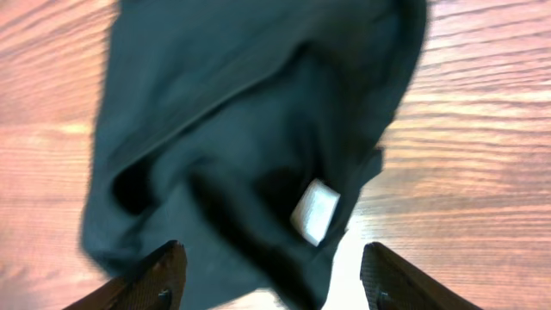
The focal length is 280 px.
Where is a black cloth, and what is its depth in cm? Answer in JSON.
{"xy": [255, 85], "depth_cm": 19.8}
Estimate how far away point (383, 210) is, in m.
0.21
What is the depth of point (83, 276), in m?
0.30
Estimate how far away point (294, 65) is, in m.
0.19
